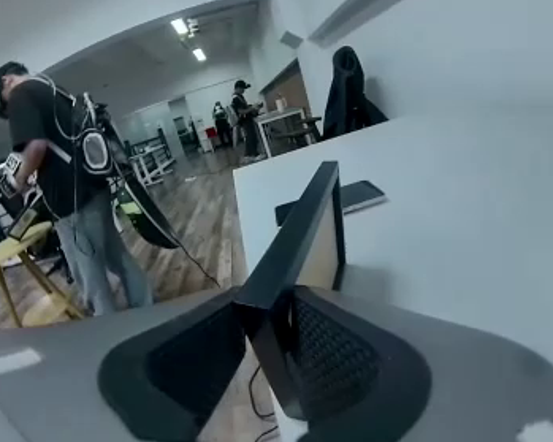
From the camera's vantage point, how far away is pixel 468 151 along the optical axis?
14.68 inches

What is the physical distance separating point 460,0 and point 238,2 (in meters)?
2.306

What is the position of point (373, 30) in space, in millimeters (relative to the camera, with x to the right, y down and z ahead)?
(679, -1261, 1242)

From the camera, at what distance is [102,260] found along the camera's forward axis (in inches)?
43.19

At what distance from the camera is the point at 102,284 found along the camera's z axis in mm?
1112

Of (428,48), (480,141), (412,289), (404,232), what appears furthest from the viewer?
(428,48)

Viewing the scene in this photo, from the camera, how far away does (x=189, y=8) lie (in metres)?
1.745

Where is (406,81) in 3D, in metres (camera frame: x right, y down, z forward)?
(0.816, -0.826, 1.205)

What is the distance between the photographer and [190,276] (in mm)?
1749

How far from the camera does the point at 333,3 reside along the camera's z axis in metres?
1.251

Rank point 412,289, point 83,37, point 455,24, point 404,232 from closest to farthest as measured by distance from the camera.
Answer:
point 412,289 → point 404,232 → point 455,24 → point 83,37

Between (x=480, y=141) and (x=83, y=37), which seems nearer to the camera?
(x=480, y=141)

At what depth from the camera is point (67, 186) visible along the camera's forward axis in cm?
87.2

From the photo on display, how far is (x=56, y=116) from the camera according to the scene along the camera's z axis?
72.7cm

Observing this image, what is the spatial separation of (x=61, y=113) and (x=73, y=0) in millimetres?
2384

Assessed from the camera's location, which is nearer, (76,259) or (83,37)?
(76,259)

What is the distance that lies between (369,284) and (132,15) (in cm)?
301.6

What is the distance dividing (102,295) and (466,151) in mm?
1575

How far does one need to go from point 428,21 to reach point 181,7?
229.3cm

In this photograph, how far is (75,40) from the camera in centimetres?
163.8

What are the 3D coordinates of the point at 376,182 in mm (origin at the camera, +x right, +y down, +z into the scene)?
(168, -60, 381)

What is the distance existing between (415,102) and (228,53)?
4.431 metres

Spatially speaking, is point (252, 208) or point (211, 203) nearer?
point (252, 208)
